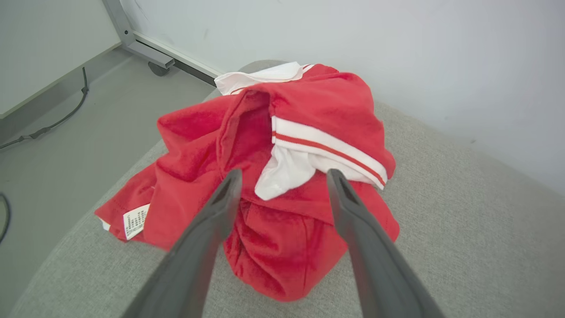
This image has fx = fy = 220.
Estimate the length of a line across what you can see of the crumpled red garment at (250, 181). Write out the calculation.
Physical size ≈ 17.7 cm
Endpoints: (202, 102), (314, 285)
Size in pixels = √((314 - 202)² + (285 - 102)²) = 215 px
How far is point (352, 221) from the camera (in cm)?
7.7
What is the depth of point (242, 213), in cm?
17.9
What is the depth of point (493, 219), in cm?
23.2
